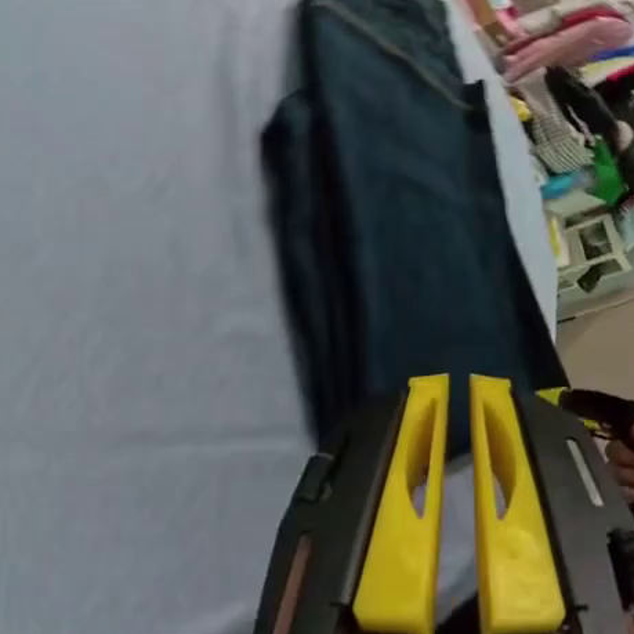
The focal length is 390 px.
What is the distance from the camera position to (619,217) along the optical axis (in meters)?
1.555

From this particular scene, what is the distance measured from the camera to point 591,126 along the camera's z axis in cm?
132.7

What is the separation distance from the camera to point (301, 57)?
332mm

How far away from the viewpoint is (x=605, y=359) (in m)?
1.837

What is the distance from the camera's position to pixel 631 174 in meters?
1.437

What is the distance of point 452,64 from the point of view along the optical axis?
0.479m

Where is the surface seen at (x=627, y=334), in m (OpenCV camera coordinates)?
(1.733, 0.038, 1.738)

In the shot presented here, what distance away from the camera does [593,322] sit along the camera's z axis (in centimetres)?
191.2

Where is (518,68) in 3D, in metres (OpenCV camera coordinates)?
(1.056, -1.576, 1.942)

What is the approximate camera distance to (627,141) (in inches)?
55.13

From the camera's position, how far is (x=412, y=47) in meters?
0.430
